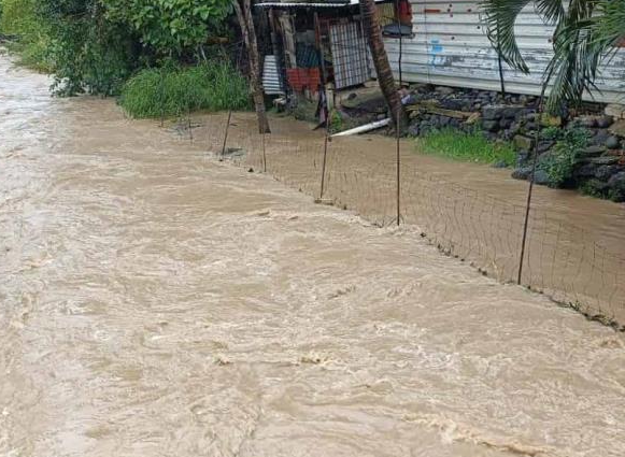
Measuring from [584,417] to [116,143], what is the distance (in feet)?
35.6

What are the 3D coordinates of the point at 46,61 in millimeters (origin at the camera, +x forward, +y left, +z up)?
(26039, 7997, 5095)

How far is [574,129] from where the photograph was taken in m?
9.11

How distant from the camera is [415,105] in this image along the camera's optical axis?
12352 millimetres

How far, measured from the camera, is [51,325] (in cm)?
592

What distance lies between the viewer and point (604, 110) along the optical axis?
9306 mm

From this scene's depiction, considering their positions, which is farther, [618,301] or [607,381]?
[618,301]

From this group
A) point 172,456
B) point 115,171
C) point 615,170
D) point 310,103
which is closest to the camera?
point 172,456

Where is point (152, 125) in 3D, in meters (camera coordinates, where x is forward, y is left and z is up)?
(14.92, 2.80, 1.84)

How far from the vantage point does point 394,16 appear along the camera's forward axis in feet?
43.8

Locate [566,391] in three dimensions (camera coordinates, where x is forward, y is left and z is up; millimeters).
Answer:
(4310, -1388, -897)

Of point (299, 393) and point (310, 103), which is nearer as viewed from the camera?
point (299, 393)

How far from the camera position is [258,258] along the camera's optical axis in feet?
23.3

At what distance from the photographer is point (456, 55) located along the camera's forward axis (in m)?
11.8

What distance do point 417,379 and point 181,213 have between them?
483 cm

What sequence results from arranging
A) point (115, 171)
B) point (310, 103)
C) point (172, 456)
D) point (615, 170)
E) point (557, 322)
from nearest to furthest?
1. point (172, 456)
2. point (557, 322)
3. point (615, 170)
4. point (115, 171)
5. point (310, 103)

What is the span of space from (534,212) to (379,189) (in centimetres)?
208

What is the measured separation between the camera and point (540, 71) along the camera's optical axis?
1032cm

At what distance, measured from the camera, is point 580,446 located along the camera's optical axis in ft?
12.3

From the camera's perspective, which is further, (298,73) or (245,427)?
(298,73)

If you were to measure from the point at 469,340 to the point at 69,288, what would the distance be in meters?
3.32

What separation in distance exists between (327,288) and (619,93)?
4757 mm

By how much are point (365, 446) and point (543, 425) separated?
2.99 feet
